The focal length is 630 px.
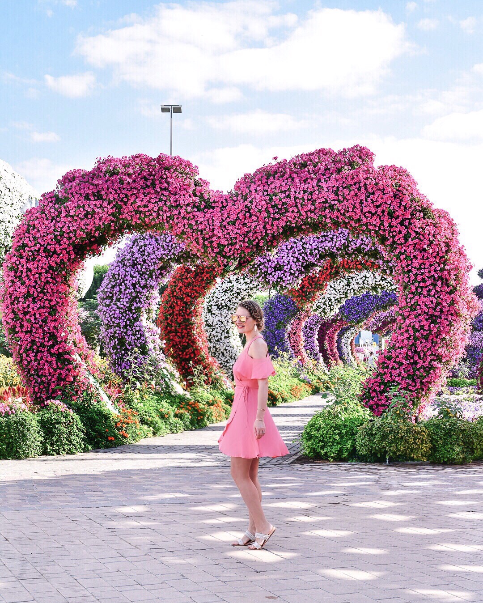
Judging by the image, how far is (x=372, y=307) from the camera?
2622cm

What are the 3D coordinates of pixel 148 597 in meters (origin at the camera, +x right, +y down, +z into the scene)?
(-0.52, 1.66, 3.56)

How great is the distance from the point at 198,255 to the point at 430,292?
3870 millimetres

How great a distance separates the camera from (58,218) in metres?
9.85

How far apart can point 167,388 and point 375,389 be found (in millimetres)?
5123

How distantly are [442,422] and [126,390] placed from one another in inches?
238

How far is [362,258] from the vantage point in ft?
46.0

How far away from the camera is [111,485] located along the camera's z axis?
6.73 metres

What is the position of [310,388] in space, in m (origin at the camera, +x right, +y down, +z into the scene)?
(2.45, 3.07, 22.48)

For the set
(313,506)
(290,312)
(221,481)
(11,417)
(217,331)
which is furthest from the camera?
(290,312)

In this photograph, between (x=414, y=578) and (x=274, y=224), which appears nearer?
(x=414, y=578)

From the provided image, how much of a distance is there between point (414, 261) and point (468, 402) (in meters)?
4.63

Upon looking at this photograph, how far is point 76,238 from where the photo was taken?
9.84 m

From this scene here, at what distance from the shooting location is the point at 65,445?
351 inches

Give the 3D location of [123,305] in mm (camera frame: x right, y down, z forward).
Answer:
(-2550, 82, 13641)

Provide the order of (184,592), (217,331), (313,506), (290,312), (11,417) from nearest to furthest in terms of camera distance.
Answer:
(184,592) → (313,506) → (11,417) → (217,331) → (290,312)

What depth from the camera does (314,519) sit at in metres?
5.30

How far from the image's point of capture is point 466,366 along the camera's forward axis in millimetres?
23828

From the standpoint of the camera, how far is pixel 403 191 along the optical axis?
9031mm

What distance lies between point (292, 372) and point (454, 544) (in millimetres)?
18687

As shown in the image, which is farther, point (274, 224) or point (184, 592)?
point (274, 224)

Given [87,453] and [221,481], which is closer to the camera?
[221,481]

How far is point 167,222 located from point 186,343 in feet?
19.9
